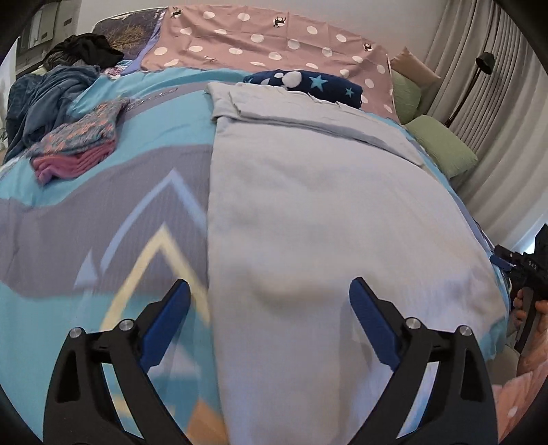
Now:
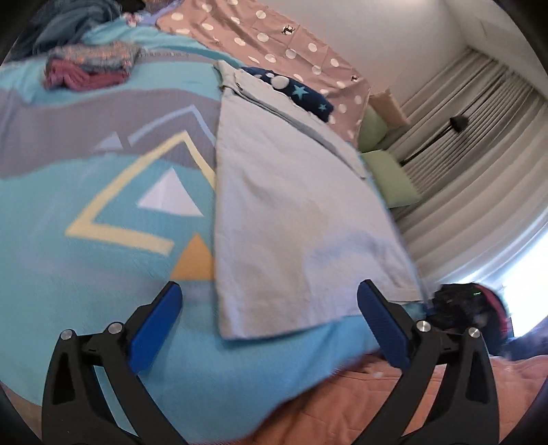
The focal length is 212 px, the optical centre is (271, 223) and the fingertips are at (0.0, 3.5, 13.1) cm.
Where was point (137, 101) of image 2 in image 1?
[112, 188]
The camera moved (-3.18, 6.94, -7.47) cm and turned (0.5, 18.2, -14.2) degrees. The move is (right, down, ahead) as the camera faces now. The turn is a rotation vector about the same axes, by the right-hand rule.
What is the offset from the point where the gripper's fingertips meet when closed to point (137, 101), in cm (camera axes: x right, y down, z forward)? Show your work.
Same point in image 1: (112, 188)
Lens distortion: significant, but it mostly cancels in the depth
With the camera's turn undone = (112, 188) rotated by (-0.5, -18.2, 14.2) degrees = (-9, 114)
Shift in x = -9 − 137 = -146 px
Pixels from centre = -9 − 271 = -280 px
Depth = (focal length × move right − pixels from centre × move ahead) ÷ shift = (212 × (-3.18) − (-280) × (-7.47)) ÷ (-146) = (-674.16 − 2091.6) ÷ (-146) = -2765.76 ÷ (-146) = 18.9 cm
Right of the camera ≈ -16.4 cm
Down from the camera ≈ -15.0 cm
Offset = (right, down, depth) − fingertips = (-16.4, -15.0, 18.9) − (0.0, 3.5, 13.1) = (-16.4, -18.5, 5.8) cm
Between the fingers? no
